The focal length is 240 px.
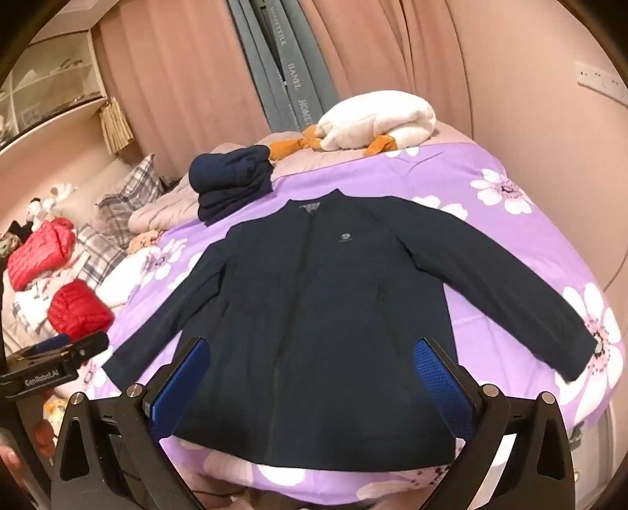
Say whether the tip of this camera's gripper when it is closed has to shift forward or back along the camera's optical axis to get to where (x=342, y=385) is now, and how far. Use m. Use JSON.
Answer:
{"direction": "forward", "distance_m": 0.163}

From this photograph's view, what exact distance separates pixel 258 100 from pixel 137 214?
37.35 inches

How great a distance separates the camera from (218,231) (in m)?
0.776

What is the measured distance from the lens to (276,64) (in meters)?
1.034

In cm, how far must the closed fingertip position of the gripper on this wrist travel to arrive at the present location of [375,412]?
20.0

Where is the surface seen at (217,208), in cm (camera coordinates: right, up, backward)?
(-35.1, 22.1, -82.9)

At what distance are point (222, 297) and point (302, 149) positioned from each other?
84.3cm

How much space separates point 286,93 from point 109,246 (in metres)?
1.283

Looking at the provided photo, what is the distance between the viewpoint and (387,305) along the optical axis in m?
0.366

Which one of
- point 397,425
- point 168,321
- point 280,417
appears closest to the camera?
point 397,425

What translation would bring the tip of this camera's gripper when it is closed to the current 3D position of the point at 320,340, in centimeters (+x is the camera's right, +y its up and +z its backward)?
(1.0, -7.2, -22.3)

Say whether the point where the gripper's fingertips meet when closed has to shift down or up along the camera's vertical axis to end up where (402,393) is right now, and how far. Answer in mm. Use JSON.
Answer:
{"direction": "down", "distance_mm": 119}

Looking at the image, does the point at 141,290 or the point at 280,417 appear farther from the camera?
the point at 141,290

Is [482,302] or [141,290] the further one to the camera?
[141,290]

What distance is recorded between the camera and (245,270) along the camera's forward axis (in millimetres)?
547

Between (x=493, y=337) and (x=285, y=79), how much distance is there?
154.1 cm

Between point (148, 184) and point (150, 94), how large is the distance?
69.6 cm

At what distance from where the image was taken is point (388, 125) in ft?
2.369

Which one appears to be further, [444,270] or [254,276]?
[254,276]

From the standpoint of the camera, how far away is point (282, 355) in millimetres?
349

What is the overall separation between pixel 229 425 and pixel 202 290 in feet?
1.049

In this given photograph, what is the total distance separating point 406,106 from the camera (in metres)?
0.668

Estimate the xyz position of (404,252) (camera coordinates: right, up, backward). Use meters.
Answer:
(0.178, 0.031, -0.442)

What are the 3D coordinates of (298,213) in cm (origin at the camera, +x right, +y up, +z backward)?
(-3.9, 15.7, -67.3)

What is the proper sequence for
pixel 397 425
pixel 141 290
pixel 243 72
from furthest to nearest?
1. pixel 243 72
2. pixel 141 290
3. pixel 397 425

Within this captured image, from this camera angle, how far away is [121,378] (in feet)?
1.218

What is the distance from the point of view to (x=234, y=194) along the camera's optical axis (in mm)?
807
